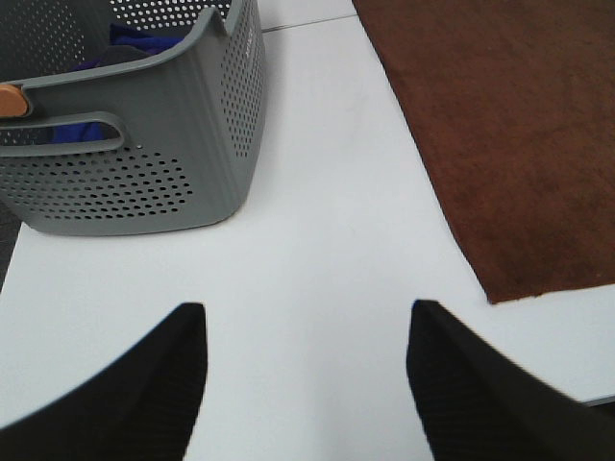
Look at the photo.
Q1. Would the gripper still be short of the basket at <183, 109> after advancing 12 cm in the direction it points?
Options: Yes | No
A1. Yes

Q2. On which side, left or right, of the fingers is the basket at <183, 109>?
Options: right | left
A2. left

